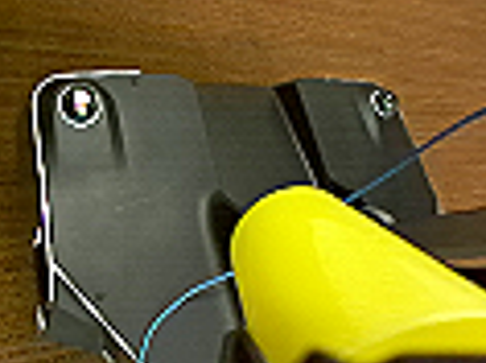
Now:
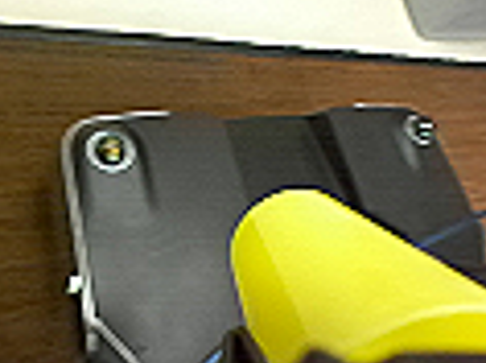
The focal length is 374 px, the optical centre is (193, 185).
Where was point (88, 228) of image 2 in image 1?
[52, 181]
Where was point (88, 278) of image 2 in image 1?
[52, 226]
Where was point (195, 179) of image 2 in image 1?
[163, 138]
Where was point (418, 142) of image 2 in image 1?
[380, 114]
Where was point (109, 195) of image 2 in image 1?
[75, 149]
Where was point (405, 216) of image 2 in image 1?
[366, 185]
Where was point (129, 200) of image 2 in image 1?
[96, 154]
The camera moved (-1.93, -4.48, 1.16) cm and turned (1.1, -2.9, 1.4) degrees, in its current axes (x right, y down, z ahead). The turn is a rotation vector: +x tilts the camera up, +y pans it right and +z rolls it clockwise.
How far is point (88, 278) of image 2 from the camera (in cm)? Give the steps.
In image 1: (52, 226)
Lens distortion: small
Without the rotation = (52, 226) rotated by (-1.1, 2.9, -1.4) degrees = (74, 236)
Shift in y = 236 - 278 = -42 px
Pixels from centre = 236 - 185 = 51 px
Depth = (focal length * move down - pixels from centre * move ahead) / shift = (374 * (-4.48) - 51 * 1.16) / (-42) = (-1675.52 - 59.16) / (-42) = -1734.68 / (-42) = 41.3 cm
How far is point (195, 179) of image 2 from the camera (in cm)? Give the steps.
In image 1: (163, 138)
Lens distortion: small
Without the rotation = (163, 138) rotated by (-1.1, 2.9, -1.4) degrees = (181, 146)
Shift in y = 146 - 179 = -33 px
Pixels from centre = 146 - 185 = -39 px
Depth = (focal length * move down - pixels from centre * move ahead) / shift = (374 * (-4.48) - (-39) * 1.16) / (-33) = (-1675.52 - (-45.24)) / (-33) = -1630.28 / (-33) = 49.4 cm
